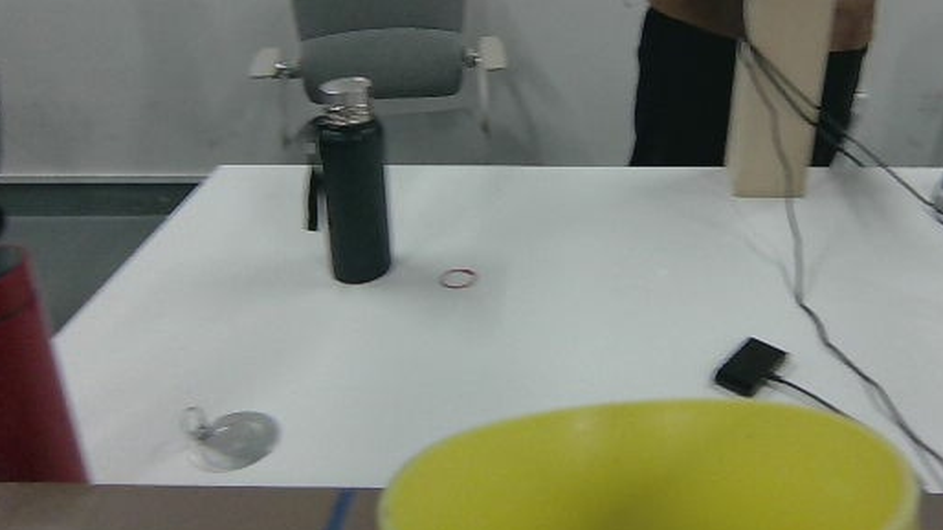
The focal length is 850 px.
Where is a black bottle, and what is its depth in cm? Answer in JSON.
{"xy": [356, 182], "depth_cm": 82.9}
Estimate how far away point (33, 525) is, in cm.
53.1
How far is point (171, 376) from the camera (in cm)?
73.1
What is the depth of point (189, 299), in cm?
83.6
